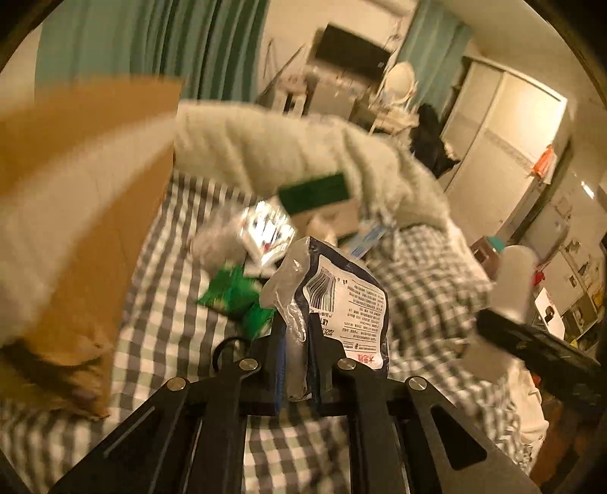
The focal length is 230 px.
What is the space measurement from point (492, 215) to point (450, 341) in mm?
2265

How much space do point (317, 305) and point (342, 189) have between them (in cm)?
17.0

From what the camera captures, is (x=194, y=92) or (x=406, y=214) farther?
(x=194, y=92)

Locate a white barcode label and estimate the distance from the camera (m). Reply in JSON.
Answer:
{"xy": [341, 300], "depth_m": 0.134}

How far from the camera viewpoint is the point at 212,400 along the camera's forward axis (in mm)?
62

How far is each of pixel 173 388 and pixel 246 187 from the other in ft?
0.96

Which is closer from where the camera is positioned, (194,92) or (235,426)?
(235,426)

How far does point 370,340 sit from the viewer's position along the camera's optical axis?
141mm

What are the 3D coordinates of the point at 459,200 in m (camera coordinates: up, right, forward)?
(0.627, 1.727, 1.949)

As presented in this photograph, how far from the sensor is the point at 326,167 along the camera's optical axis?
1.097 feet

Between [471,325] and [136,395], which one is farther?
[471,325]

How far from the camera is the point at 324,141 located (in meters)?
0.35

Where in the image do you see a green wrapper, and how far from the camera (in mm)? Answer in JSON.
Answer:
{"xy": [235, 296], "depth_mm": 186}

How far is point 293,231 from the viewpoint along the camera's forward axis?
25.4 cm

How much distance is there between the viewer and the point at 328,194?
0.827 ft

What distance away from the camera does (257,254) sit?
0.734 feet

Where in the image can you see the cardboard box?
(76, 212)

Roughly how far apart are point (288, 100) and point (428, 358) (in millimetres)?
1870

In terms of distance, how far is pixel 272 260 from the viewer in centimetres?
23.0

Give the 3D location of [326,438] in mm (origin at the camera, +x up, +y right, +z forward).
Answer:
(-134, 24, 137)
